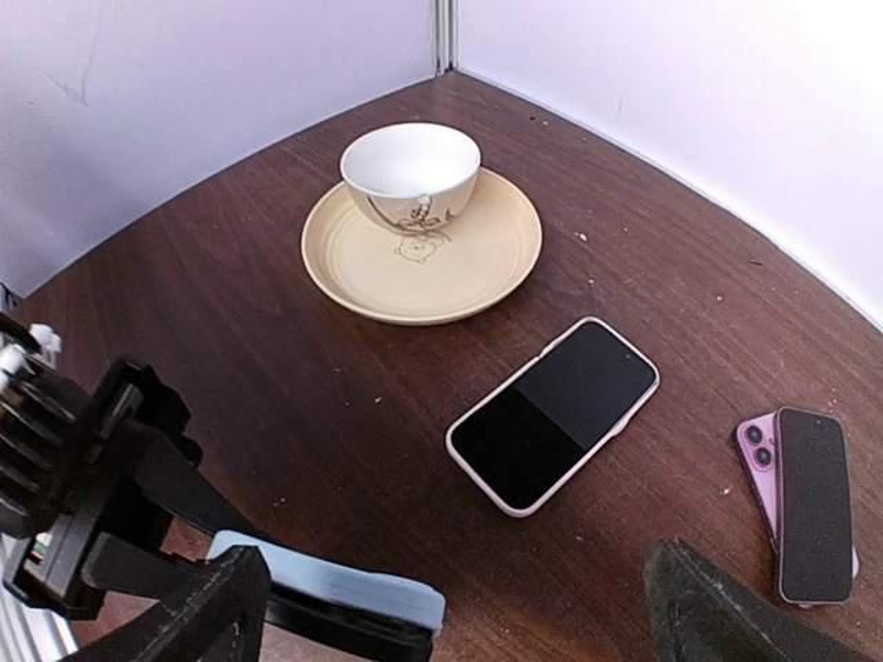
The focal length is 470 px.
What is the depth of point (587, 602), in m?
0.234
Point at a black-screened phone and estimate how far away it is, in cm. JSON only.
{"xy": [814, 476], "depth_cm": 25.4}
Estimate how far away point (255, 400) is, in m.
0.315
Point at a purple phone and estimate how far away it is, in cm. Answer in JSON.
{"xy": [755, 435], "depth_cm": 28.2}
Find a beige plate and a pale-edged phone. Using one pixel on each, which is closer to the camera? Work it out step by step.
Beige plate: pixel (439, 276), depth: about 37.7 cm
Pale-edged phone: pixel (571, 399), depth: about 30.3 cm
Depths: 30.3 < 37.7
Answer: pale-edged phone
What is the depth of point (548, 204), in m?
0.441
